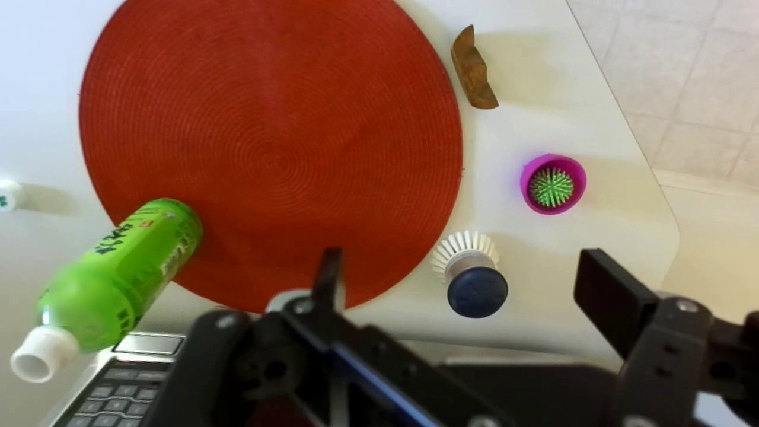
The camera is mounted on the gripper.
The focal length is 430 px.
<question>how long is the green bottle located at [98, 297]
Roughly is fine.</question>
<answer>8 inches end to end.</answer>
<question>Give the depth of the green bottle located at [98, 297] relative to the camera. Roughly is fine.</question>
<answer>12 inches.</answer>
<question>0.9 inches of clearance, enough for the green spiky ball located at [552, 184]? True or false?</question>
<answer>False.</answer>
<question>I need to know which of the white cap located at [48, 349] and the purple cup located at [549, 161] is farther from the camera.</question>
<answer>The more distant is the purple cup.</answer>
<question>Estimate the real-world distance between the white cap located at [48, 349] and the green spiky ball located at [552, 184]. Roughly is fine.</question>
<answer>I get 17 inches.</answer>
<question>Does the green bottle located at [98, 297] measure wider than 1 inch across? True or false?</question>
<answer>True.</answer>
